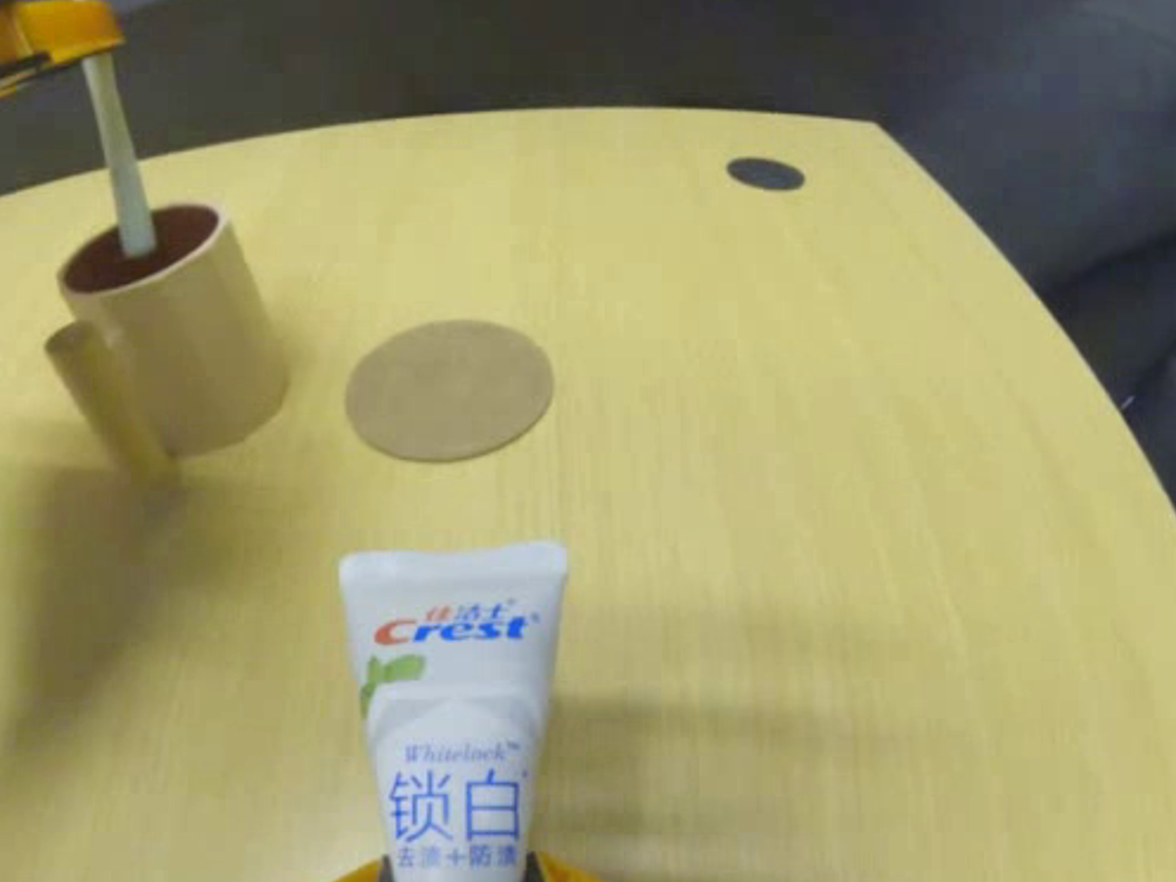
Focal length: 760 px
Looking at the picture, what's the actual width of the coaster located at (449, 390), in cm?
roughly 9.3 centimetres
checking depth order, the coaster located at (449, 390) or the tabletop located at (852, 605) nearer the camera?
The tabletop is in front.
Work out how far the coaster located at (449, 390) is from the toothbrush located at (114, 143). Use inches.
roughly 7.4 inches
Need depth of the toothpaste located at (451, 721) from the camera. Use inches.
Its depth is about 5.4 inches.
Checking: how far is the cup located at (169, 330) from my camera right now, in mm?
I'd estimate 275 millimetres.
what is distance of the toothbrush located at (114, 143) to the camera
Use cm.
Close to 23.0 centimetres.
